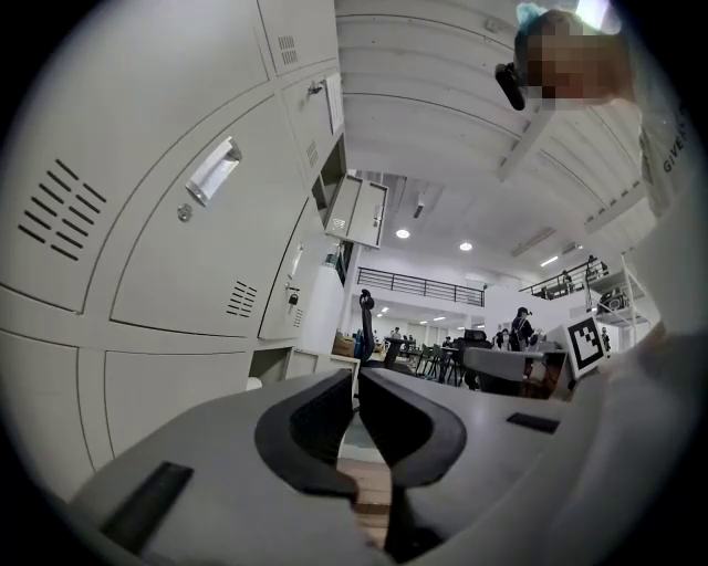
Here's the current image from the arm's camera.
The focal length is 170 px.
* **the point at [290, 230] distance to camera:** 17in
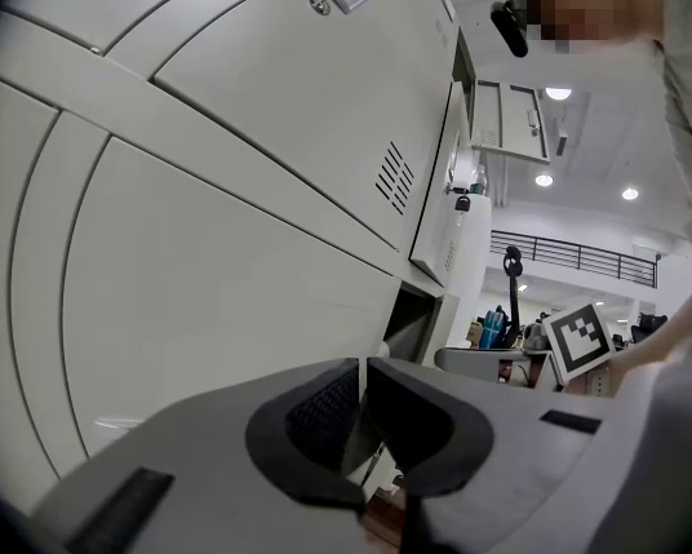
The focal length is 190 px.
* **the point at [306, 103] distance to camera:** 4in
